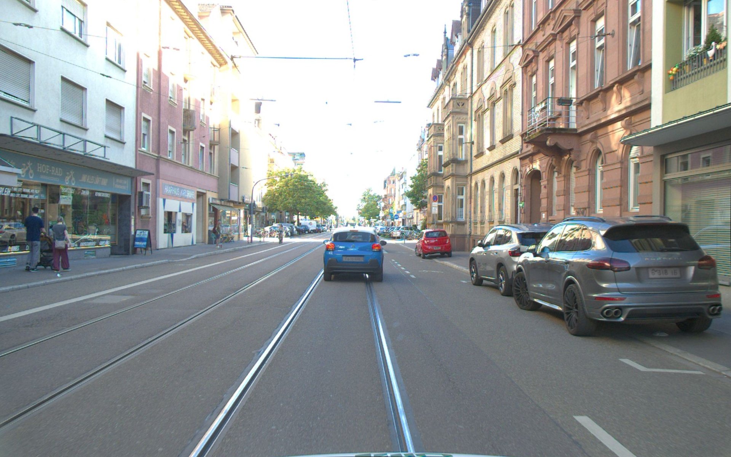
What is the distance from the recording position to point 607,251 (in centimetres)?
862

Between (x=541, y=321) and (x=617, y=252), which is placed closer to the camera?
(x=617, y=252)

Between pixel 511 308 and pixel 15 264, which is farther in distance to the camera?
pixel 15 264

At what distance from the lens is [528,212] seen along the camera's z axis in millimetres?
25874

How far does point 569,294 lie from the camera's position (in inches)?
372

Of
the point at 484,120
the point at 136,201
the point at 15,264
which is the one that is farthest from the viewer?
the point at 484,120

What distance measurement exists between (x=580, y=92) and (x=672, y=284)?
12.6 metres

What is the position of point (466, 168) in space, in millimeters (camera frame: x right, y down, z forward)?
(5986, -3359, 38766)

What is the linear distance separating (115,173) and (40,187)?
18.1ft

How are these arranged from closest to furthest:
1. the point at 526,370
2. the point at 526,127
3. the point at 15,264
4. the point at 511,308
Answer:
the point at 526,370, the point at 511,308, the point at 15,264, the point at 526,127

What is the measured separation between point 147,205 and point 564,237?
81.9ft

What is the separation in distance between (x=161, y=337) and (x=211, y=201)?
3790 cm

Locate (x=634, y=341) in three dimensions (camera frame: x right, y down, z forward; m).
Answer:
(3.74, 1.58, 8.74)

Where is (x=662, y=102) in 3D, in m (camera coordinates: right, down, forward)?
(6.67, -2.66, 14.07)

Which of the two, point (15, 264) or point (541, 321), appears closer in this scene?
point (541, 321)

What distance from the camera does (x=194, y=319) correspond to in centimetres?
1013

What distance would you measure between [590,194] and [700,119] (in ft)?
25.4

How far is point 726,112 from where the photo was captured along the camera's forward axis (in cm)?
1031

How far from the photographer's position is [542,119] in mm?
23483

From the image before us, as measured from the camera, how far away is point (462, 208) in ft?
128

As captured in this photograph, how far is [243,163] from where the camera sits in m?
54.6

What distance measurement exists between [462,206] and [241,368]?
35605mm

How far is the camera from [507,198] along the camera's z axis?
28950 mm
